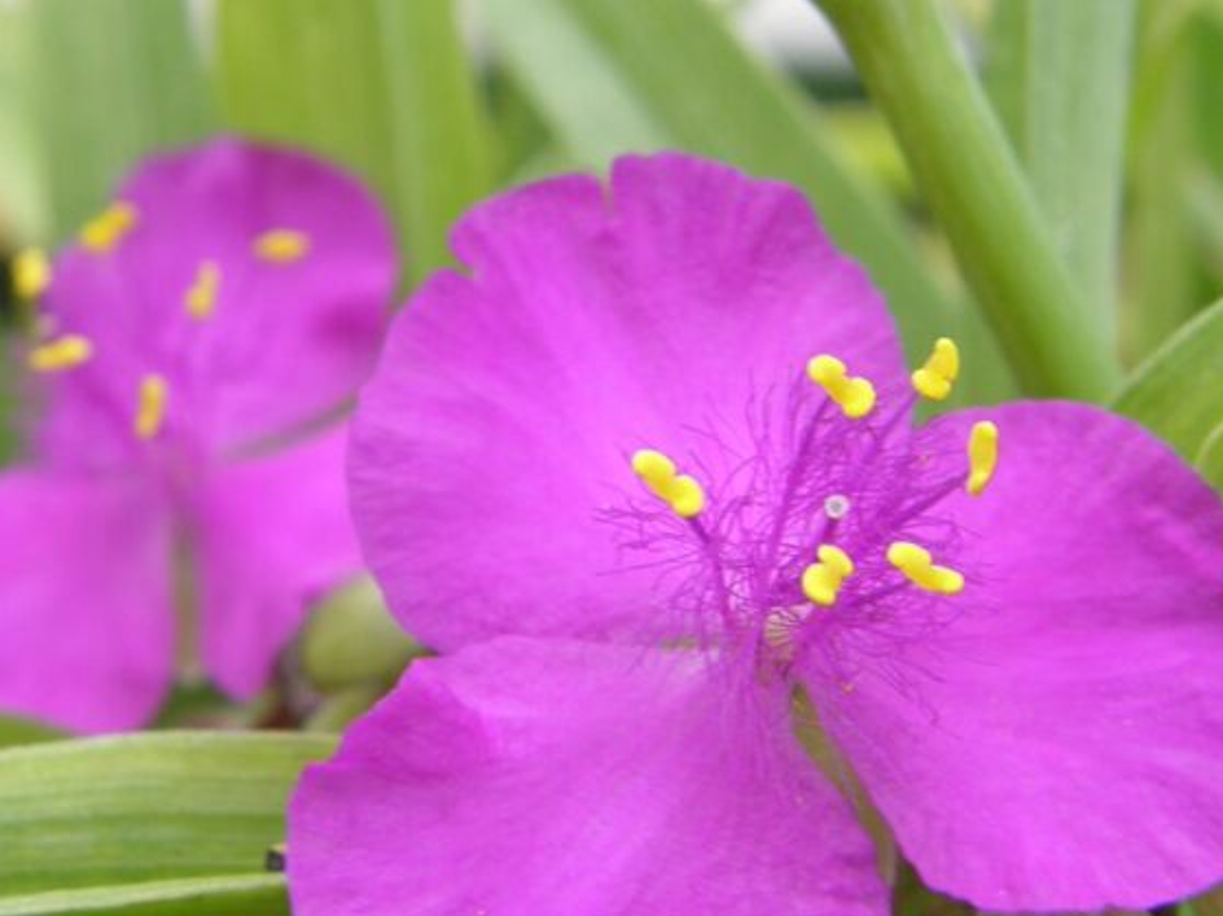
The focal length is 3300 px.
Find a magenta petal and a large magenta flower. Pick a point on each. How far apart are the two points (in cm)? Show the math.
Magenta petal: pixel (592, 897), depth ≈ 11.4 cm
Large magenta flower: pixel (693, 665), depth ≈ 12.3 cm
Offset in the image plane ≈ 0.9 cm
Depth offset = 12.3 − 11.4 = 0.9 cm
Total distance = √(offset in the image plane² + depth offset²) = √(0.9² + 0.9²) = 1.3 cm
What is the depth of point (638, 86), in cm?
17.4
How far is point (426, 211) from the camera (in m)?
0.172
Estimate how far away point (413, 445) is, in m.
0.122
